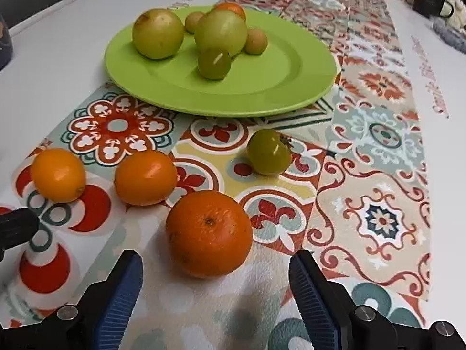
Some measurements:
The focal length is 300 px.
closer to camera: the small green fruit or the green plate?
small green fruit

How far apart are the small green fruit @ [269, 151] and the bigger orange @ [209, 233] in real space, point to point? Give it in centimeters. Number only.
7.1

Confirm or deny: the small green fruit is wider than 1.2 cm.
Yes

How much jaw opening does the bigger orange require? Give it in centimeters. Number only.
3.8

